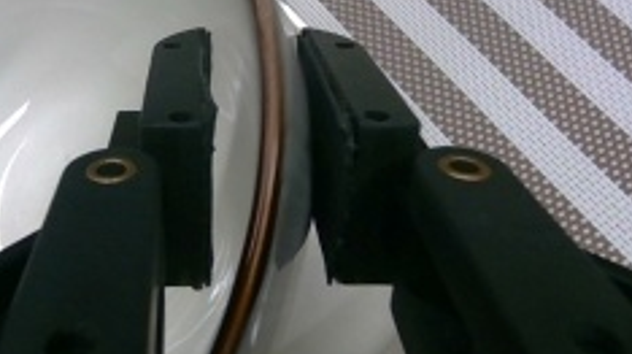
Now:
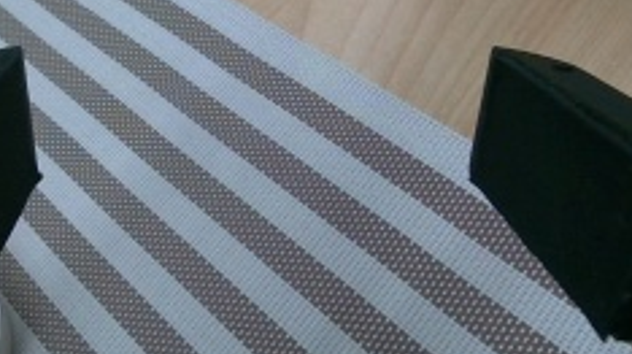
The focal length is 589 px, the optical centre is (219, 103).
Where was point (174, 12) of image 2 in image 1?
out of view
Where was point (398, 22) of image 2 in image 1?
out of view
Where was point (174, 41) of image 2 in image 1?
out of view
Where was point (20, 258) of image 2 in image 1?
hidden
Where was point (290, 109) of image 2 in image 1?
out of view
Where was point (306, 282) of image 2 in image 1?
out of view
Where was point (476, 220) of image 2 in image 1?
out of view
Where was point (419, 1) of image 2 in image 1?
out of view
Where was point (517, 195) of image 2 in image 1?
on the gripper
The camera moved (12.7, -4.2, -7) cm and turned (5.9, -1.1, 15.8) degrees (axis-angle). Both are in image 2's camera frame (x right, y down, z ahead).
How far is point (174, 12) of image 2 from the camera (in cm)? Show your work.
Match in image 1: out of view, so can't triangulate
Estimated depth: about 24.3 cm
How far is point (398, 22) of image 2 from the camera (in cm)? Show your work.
Match in image 1: out of view, so can't triangulate
Estimated depth: about 21.3 cm
